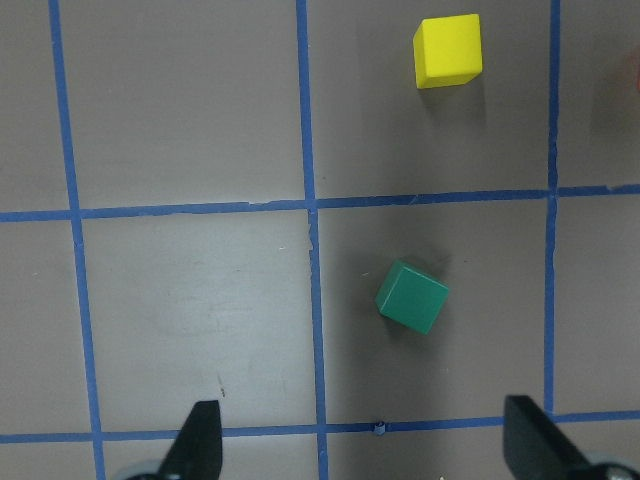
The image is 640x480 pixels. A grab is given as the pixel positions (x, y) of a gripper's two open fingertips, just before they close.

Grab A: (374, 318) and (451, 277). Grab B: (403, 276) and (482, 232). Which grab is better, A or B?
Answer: A

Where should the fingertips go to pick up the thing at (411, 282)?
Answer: [[372, 311], [448, 277]]

